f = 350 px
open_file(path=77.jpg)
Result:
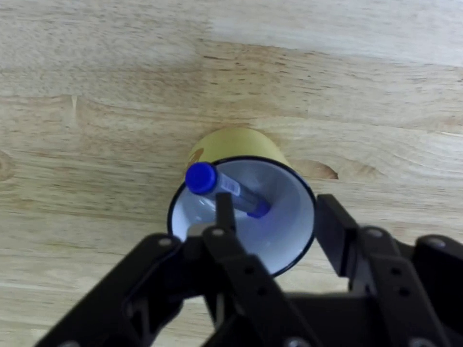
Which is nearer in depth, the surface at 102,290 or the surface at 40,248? the surface at 102,290
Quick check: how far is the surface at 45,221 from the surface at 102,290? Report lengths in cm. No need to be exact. about 26 centimetres
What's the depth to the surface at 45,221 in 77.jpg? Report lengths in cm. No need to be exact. about 31 centimetres
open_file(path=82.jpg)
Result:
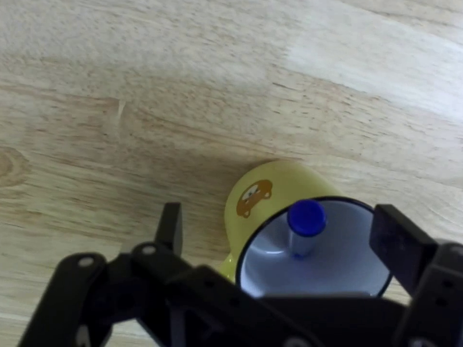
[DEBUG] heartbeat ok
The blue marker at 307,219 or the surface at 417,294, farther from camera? the blue marker at 307,219
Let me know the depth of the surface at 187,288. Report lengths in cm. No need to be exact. about 9 centimetres
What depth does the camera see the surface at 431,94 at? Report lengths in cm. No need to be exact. about 28 centimetres
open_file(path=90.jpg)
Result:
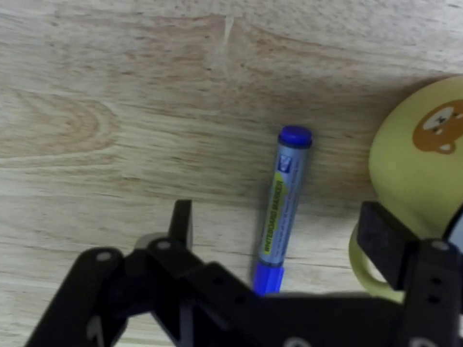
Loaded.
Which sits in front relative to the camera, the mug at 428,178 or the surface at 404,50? the mug at 428,178
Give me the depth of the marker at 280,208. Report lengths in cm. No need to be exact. about 22 centimetres
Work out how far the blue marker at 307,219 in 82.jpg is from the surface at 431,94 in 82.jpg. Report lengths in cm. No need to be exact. about 16 centimetres
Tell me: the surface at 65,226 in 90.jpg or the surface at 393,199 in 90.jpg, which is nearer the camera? the surface at 393,199 in 90.jpg
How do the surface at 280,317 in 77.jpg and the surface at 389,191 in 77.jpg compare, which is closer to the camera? the surface at 280,317 in 77.jpg
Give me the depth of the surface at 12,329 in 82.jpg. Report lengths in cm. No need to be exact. about 29 centimetres
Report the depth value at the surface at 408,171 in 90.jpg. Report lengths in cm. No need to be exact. about 17 centimetres
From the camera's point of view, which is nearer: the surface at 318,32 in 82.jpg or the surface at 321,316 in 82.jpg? the surface at 321,316 in 82.jpg
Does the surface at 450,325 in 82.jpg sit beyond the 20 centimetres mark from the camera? nope
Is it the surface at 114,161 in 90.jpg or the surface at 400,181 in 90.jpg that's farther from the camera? the surface at 114,161 in 90.jpg
